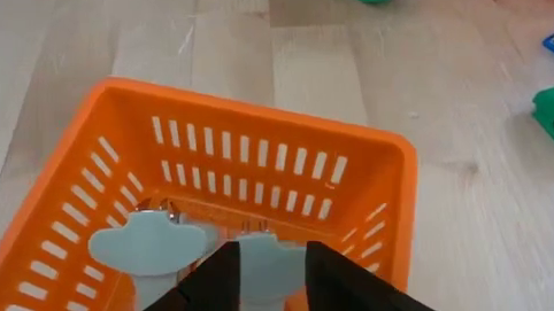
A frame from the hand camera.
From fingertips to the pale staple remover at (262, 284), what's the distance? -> About 9 mm from the pale staple remover at (262, 284).
